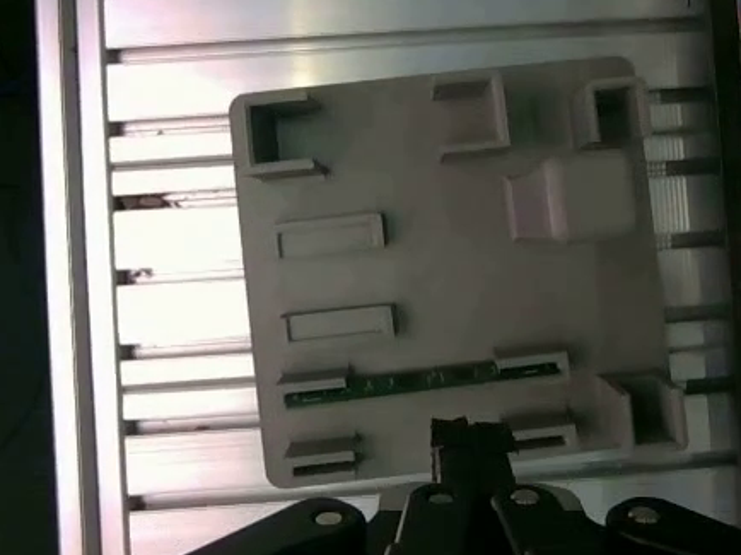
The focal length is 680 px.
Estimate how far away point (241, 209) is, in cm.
35.2
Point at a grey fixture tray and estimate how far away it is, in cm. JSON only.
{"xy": [451, 255], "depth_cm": 35.3}
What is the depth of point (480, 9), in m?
0.368
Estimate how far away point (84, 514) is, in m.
0.353
